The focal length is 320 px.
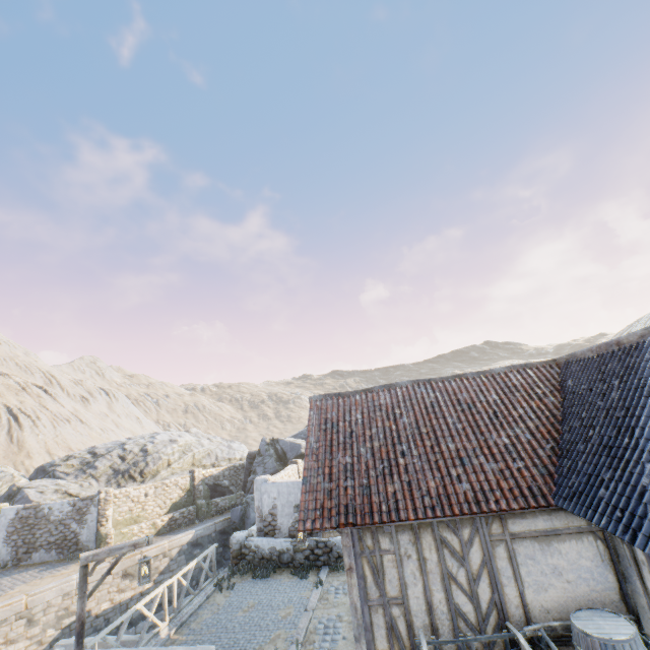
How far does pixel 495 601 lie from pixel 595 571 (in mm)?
1997

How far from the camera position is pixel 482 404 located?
29.9ft

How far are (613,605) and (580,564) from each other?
0.78 meters

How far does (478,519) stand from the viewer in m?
6.78

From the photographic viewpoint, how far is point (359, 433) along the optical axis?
917 centimetres

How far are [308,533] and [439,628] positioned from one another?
7735mm

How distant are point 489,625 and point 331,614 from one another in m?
4.74

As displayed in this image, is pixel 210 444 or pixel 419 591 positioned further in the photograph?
pixel 210 444

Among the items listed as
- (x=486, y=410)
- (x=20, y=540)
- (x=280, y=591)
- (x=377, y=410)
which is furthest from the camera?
(x=20, y=540)

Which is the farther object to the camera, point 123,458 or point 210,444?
point 210,444

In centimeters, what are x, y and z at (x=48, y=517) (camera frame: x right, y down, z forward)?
(-1583, 1101, 1859)

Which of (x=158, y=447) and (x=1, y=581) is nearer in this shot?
(x=1, y=581)

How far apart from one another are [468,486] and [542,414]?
3.02 m

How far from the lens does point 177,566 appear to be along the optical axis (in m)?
18.2

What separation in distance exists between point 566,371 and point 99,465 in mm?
32349

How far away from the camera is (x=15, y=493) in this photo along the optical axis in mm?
22078

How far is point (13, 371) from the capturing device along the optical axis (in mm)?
66250

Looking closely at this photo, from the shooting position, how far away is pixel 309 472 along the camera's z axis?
27.7 feet

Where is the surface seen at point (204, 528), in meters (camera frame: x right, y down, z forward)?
(-7.41, 12.53, 20.00)

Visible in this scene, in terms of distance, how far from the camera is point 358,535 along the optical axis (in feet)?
23.3

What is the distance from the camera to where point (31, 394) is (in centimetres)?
5656

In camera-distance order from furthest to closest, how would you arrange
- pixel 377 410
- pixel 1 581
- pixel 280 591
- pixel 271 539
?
1. pixel 1 581
2. pixel 271 539
3. pixel 280 591
4. pixel 377 410

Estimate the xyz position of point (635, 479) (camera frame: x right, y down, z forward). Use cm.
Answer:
(476, 238, 498)
